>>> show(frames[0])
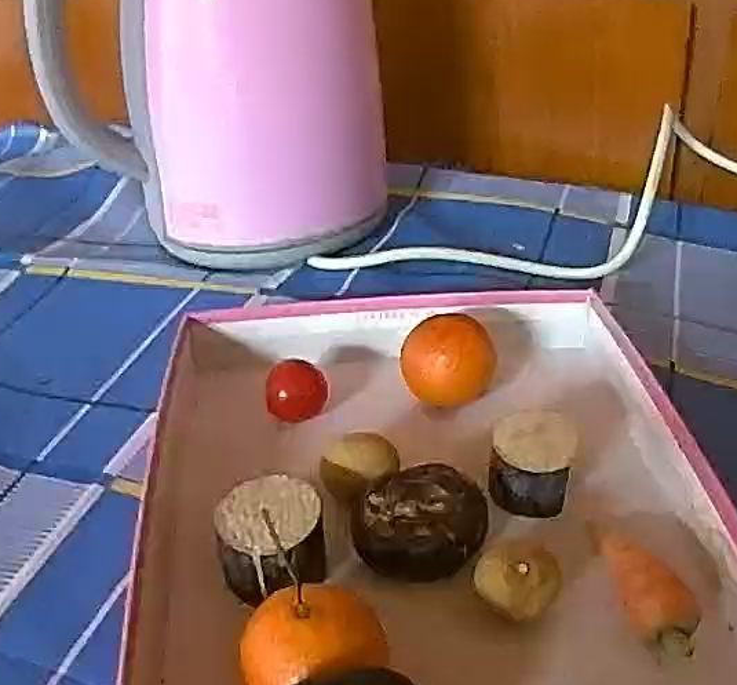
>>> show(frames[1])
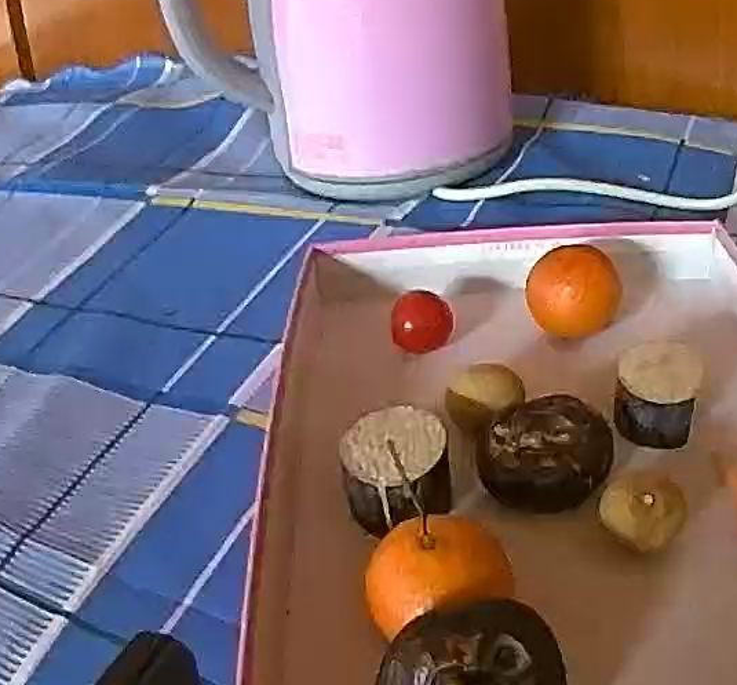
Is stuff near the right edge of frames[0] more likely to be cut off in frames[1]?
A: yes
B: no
A
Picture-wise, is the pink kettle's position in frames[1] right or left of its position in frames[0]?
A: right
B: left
A
